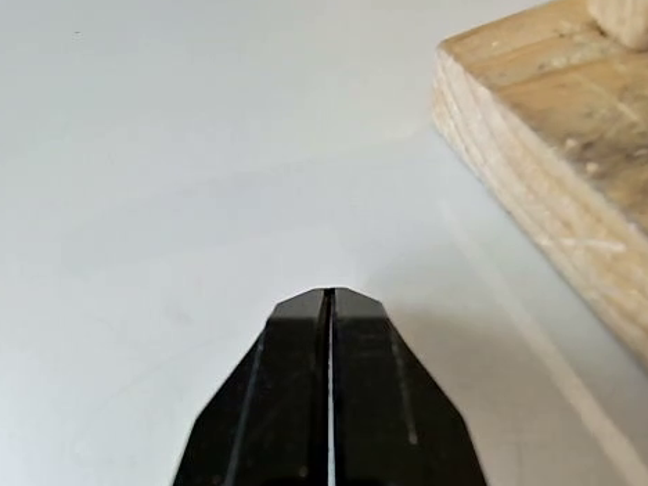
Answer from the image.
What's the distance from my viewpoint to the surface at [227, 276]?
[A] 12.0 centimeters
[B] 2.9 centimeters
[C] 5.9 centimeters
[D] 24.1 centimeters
[A]
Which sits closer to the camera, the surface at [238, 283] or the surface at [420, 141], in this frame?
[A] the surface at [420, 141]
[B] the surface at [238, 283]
[B]
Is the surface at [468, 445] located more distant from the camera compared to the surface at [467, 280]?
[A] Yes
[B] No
[B]
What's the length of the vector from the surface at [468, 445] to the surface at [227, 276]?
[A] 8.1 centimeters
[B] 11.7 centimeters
[A]
